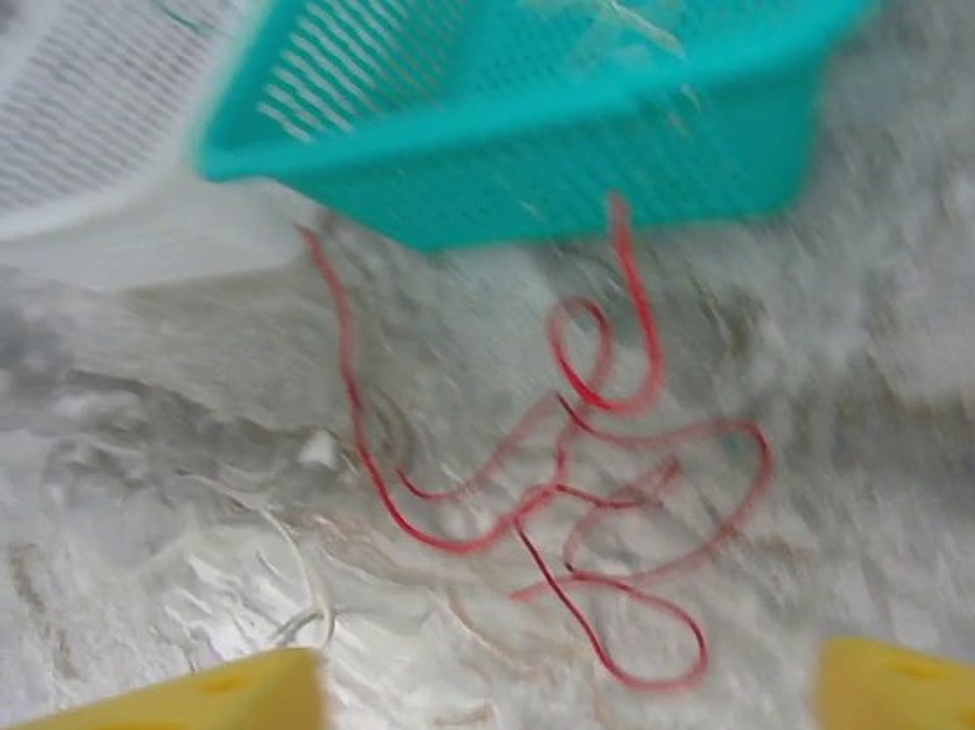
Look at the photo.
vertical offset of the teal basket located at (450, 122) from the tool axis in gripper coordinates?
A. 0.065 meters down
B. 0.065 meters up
B. 0.065 meters up
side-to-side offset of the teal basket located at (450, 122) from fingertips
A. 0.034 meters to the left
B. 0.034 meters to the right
A. 0.034 meters to the left
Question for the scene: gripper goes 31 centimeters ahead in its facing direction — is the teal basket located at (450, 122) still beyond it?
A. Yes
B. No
B. No
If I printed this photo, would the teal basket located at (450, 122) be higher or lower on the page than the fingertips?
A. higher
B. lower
A. higher
